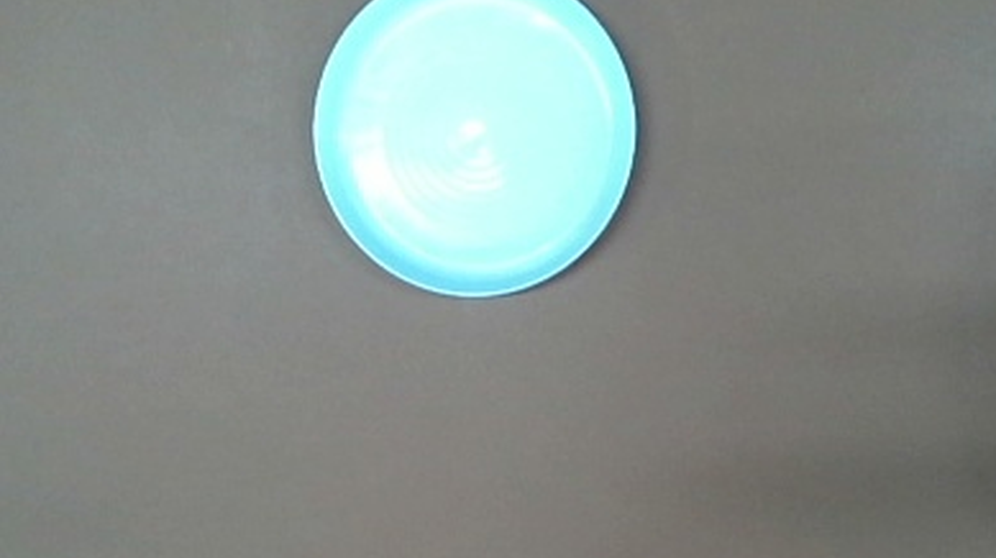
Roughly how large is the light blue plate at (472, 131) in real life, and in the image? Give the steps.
True span ≈ 18.4 cm
Edges: (359, 244), (589, 14)
Span in the image = √((589 − 359)² + (244 − 14)²) = 325 px
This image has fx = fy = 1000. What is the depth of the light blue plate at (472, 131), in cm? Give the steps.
Depth = focal length × true span ÷ span in the image = 1000 × 18.4 ÷ 325 = 56.6 cm
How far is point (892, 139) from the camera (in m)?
0.56
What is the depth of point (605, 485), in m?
0.61
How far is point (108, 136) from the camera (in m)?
0.60
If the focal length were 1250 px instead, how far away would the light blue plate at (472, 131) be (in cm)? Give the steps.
Depth = focal length × true span ÷ span in the image = 1250 × 18.4 ÷ 325 = 70.8 cm
